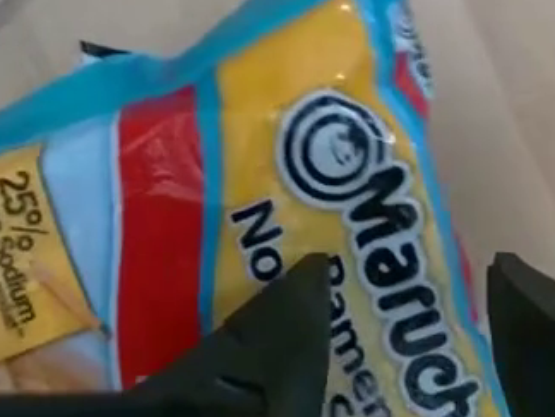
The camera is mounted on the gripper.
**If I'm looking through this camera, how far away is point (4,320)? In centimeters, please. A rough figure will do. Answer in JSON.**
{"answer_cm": 11}

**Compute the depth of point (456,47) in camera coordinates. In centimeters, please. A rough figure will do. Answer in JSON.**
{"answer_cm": 13}

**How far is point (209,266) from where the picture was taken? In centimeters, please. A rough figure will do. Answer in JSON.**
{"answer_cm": 10}

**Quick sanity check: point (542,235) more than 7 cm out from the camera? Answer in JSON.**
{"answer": true}

